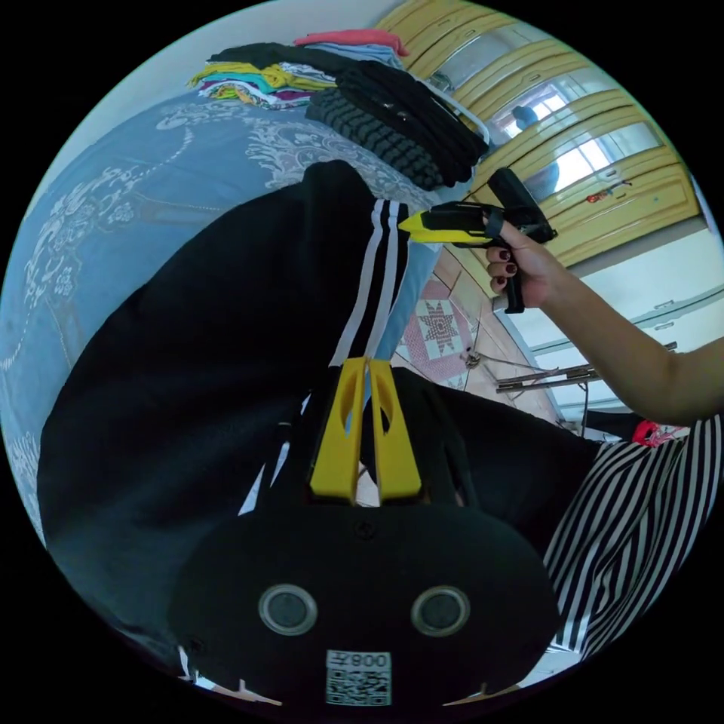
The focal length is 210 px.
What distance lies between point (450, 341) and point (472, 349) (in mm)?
240

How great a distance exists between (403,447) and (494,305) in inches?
75.53

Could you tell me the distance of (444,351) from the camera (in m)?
1.154

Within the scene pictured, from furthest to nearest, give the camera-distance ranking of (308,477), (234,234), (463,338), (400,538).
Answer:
(463,338)
(234,234)
(308,477)
(400,538)

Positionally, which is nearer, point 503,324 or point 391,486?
point 391,486

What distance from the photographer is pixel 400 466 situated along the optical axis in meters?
0.069

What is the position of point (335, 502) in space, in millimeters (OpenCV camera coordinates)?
(-10, 43, 61)

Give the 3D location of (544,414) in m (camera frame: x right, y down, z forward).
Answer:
(2.140, 0.526, 1.993)

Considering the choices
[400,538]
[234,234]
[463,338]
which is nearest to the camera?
[400,538]

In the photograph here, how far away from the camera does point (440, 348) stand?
3.733 feet

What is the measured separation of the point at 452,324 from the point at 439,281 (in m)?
0.295

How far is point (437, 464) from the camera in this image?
0.225 feet

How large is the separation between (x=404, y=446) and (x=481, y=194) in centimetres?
144.6

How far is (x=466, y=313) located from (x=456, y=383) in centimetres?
53.1

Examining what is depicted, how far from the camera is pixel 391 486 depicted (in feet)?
0.208

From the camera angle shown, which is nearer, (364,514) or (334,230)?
(364,514)

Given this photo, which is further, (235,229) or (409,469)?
(235,229)

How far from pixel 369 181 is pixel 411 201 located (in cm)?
9.1

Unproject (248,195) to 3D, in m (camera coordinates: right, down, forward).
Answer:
(-0.156, -0.231, 0.195)

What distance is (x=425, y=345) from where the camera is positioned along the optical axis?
1082 millimetres

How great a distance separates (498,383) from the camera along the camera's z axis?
53.72 inches

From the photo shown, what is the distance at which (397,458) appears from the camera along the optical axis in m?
0.072

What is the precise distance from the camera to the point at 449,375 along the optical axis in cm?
114.3
